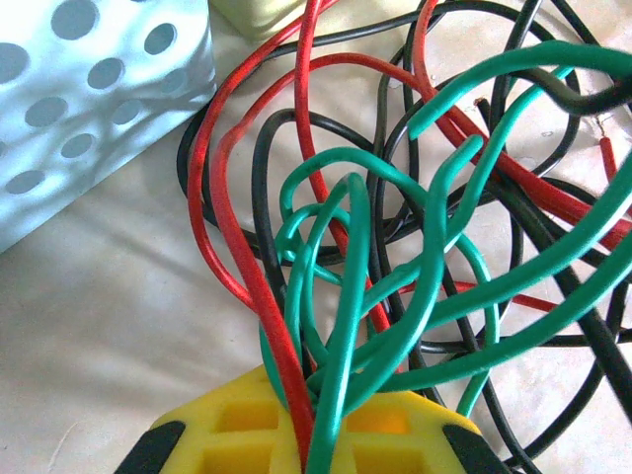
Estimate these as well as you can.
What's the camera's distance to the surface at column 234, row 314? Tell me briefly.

The camera sees the surface at column 234, row 314 at a depth of 0.111 meters.

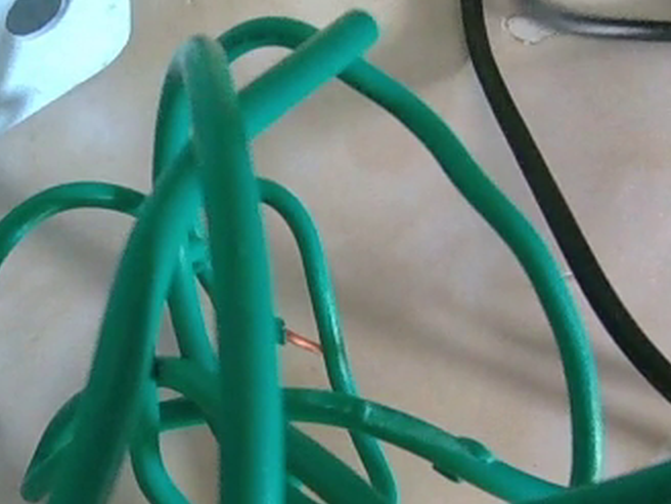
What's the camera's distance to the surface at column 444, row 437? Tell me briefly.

The camera sees the surface at column 444, row 437 at a depth of 0.098 meters.

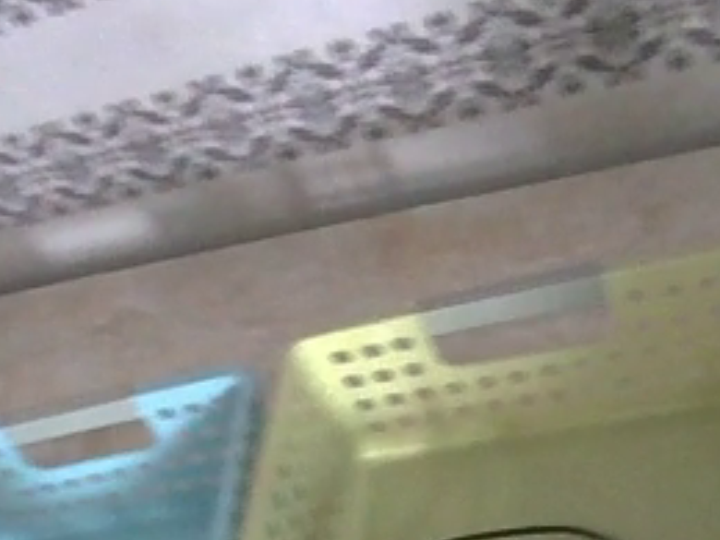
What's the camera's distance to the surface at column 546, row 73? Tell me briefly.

The camera sees the surface at column 546, row 73 at a depth of 0.639 meters.

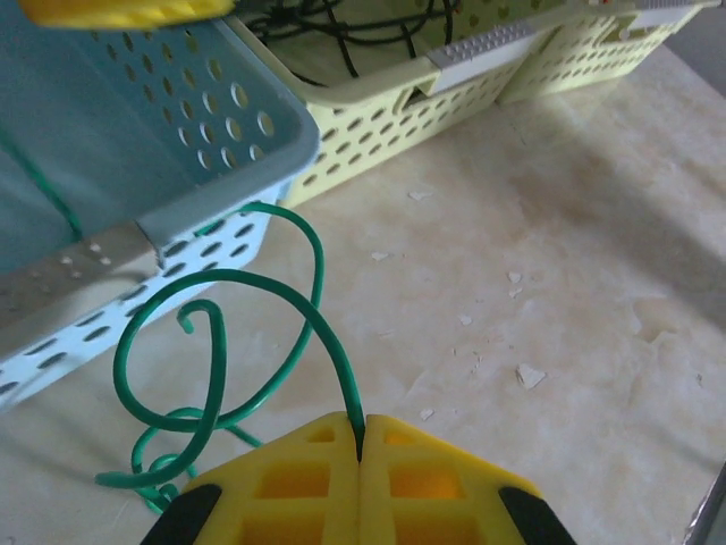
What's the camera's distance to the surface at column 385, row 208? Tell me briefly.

The camera sees the surface at column 385, row 208 at a depth of 0.246 meters.

